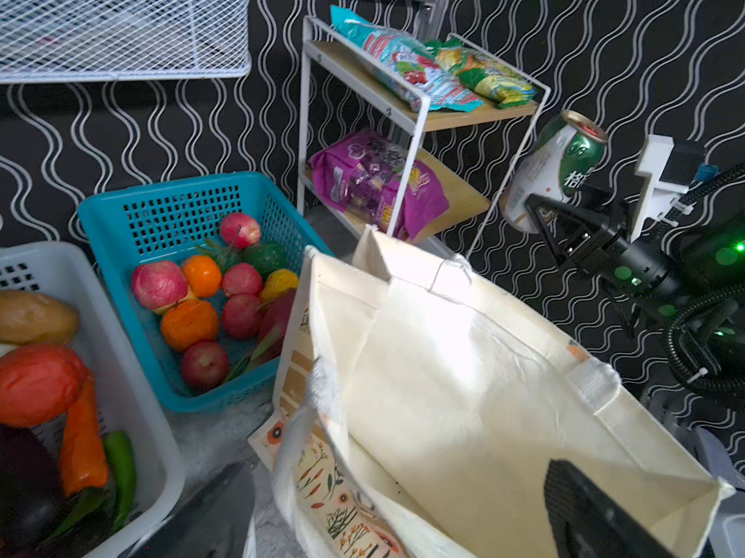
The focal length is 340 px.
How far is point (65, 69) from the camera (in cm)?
27.9
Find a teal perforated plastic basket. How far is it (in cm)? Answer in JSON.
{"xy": [146, 224], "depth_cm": 52.2}
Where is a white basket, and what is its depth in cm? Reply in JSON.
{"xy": [48, 266], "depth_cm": 40.4}
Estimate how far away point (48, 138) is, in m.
0.41
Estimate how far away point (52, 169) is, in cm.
42.5
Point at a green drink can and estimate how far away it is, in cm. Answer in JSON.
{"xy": [562, 160], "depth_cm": 33.9}
